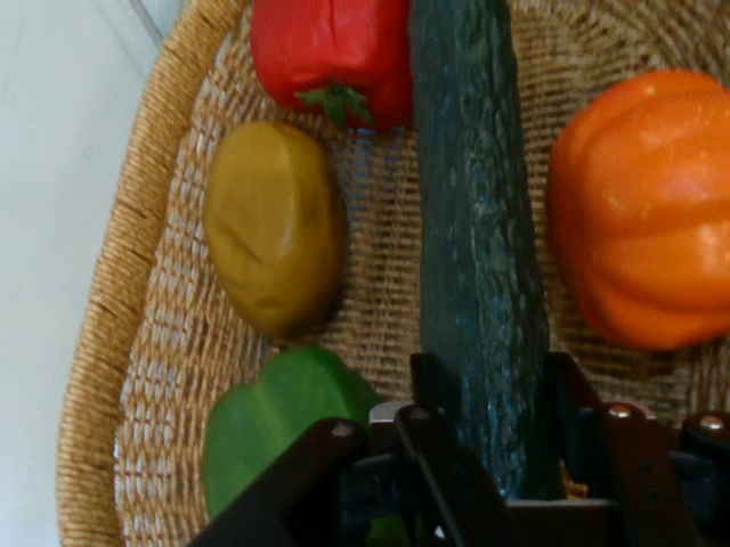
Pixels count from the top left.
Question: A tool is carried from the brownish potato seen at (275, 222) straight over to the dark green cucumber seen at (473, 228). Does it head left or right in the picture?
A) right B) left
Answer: A)

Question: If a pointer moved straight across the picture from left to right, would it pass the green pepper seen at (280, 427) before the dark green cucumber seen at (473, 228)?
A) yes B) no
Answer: A)

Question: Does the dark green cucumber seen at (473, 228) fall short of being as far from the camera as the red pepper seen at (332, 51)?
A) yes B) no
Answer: A)

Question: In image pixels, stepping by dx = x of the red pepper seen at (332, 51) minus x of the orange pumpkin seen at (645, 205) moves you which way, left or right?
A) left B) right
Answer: A)

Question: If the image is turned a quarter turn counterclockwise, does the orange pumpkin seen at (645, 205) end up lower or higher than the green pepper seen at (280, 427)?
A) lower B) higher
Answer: B)

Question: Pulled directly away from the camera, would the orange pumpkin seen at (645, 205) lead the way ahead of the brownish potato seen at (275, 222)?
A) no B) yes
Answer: A)

